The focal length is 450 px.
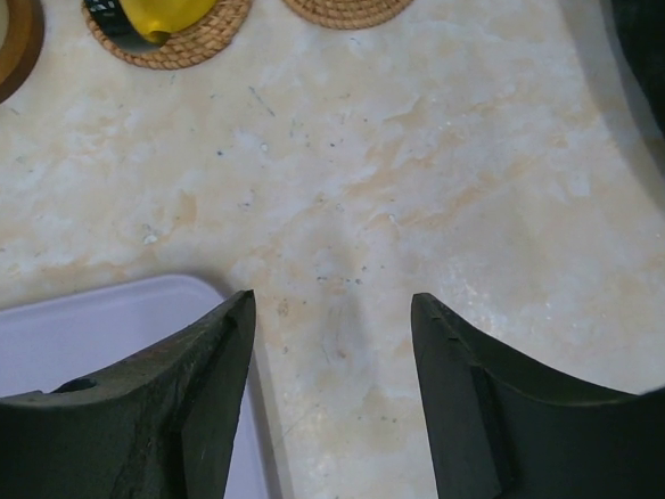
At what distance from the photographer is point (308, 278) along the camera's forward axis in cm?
24.7

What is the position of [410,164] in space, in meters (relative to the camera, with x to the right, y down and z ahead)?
(0.044, -0.048, 0.250)

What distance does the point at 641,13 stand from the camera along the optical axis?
0.208 metres

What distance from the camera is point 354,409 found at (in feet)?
0.780

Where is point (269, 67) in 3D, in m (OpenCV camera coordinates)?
(-0.037, -0.107, 0.263)

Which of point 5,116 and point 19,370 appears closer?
point 19,370

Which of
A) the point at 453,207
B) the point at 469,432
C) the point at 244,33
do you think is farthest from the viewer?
the point at 244,33

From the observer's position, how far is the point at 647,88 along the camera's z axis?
0.217m

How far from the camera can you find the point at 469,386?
0.087 m

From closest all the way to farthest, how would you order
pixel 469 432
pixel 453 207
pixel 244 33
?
pixel 469 432 < pixel 453 207 < pixel 244 33

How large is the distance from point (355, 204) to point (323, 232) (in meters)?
0.024

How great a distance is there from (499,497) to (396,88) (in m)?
0.226

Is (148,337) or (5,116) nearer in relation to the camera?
(148,337)

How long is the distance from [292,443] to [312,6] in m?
0.247

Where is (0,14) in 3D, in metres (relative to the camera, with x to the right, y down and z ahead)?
(-0.196, -0.139, 0.266)

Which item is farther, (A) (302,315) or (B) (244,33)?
(B) (244,33)

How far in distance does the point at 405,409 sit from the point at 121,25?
8.96 inches

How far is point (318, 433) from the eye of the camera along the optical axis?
238 millimetres

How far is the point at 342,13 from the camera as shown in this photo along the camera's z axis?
0.846 ft

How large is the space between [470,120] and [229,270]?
0.526 feet

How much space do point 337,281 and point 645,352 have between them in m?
0.166

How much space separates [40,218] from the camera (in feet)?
0.867

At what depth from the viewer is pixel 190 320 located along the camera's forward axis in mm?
246
